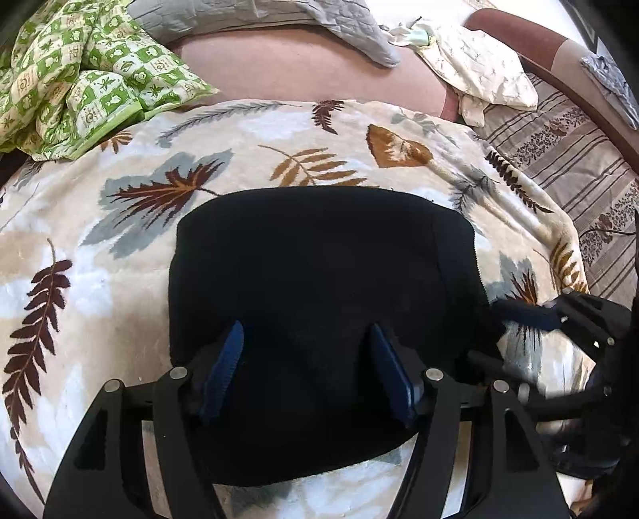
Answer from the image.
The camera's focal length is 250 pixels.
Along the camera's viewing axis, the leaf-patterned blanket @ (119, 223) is 6.4 in out.
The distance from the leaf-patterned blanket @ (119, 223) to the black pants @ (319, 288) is 6.9 in.
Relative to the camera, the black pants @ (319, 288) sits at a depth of 4.9 in.
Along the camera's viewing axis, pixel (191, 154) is 9.0 in out.
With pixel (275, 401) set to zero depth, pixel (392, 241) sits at 1.8 in.
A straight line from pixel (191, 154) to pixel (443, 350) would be 11.3 in long.
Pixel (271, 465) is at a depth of 3.2 in.
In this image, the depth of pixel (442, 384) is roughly 2.5 in.
